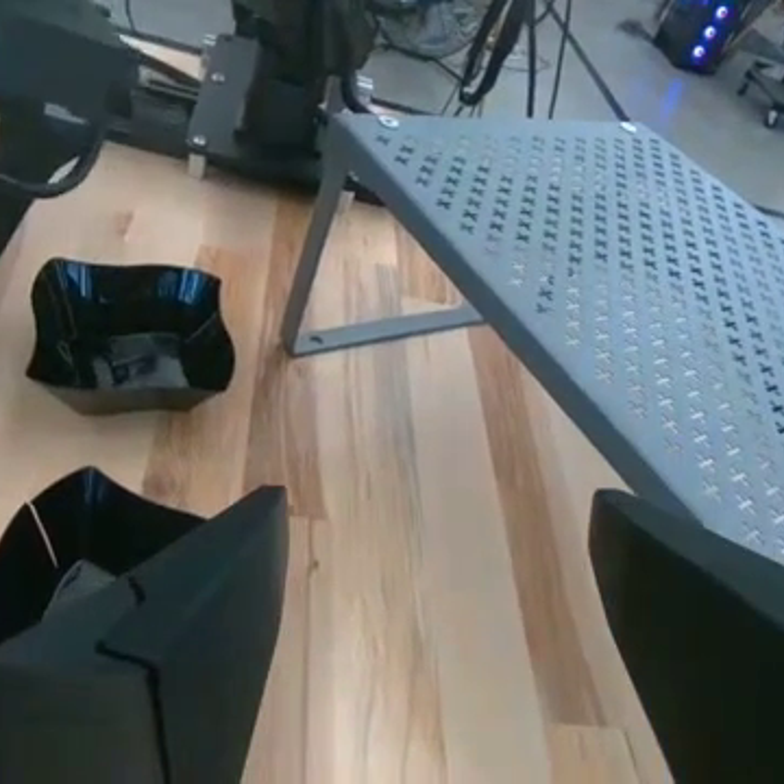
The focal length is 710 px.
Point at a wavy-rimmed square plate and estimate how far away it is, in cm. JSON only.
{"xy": [129, 329], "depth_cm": 37.7}
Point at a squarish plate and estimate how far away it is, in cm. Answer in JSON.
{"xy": [59, 569], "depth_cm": 27.2}
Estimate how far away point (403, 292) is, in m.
0.48
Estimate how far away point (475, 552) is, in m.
0.34
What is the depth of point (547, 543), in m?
0.36
